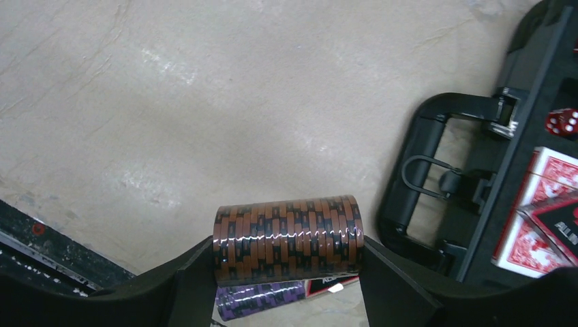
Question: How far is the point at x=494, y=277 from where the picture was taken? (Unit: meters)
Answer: 0.216 meters.

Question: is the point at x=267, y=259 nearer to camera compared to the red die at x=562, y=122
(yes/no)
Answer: Yes.

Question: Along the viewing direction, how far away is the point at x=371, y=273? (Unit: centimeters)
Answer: 11.4 centimeters.

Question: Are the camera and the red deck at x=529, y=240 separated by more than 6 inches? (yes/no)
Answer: Yes.

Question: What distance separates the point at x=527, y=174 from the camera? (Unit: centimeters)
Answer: 21.0 centimeters.

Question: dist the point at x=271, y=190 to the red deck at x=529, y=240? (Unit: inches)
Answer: 7.7 inches.

